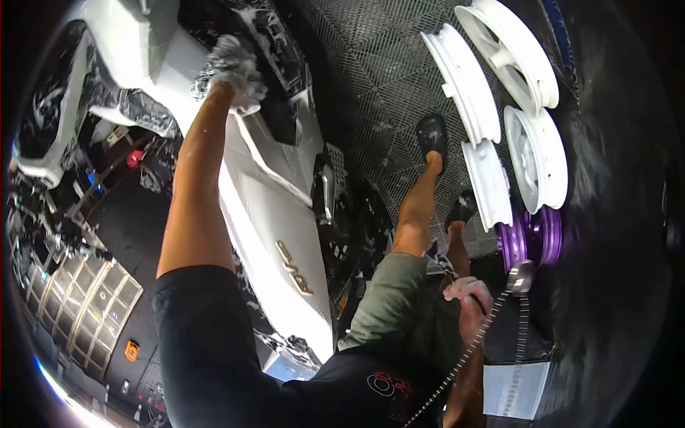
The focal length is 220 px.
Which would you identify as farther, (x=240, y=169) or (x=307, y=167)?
(x=307, y=167)

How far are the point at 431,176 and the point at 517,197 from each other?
0.515 meters

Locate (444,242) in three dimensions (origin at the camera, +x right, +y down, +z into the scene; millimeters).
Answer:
(611, 169, 1225)

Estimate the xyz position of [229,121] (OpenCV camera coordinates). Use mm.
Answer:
(-259, -210, 418)

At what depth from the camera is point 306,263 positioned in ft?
1.552

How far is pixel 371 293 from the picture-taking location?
0.490 m

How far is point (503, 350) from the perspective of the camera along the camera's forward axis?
692 mm

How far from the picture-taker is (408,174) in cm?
103.3

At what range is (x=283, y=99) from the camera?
1.802 feet

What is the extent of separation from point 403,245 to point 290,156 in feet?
1.125

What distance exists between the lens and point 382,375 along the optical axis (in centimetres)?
22.1

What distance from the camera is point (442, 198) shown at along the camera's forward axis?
104.9cm

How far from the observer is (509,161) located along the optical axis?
0.769 m

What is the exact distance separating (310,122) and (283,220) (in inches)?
11.60

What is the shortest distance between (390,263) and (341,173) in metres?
0.367

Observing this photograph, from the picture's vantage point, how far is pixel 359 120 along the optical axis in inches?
35.31

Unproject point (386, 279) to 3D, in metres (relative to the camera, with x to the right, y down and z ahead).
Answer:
(0.099, 0.149, 0.486)

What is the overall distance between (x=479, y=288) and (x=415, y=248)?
0.200 meters

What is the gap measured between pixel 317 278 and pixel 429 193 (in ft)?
1.581
